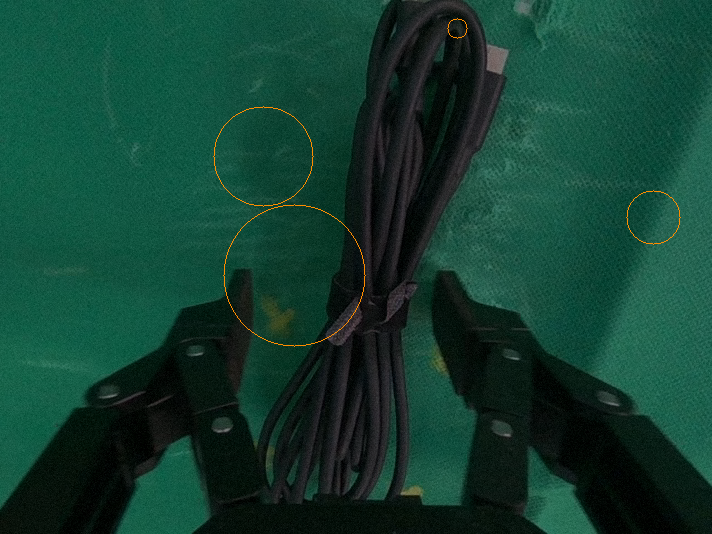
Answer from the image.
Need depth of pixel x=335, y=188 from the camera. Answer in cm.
16.5

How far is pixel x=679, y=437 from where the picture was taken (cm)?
18.3

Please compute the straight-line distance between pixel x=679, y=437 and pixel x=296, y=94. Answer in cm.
18.2

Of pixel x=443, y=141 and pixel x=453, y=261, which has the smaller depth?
pixel x=443, y=141

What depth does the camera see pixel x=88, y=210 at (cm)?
17.2

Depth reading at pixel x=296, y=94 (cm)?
15.7

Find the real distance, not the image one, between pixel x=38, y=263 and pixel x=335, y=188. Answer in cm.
12.0

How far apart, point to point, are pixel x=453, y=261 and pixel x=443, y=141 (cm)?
4.4

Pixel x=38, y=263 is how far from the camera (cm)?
17.8

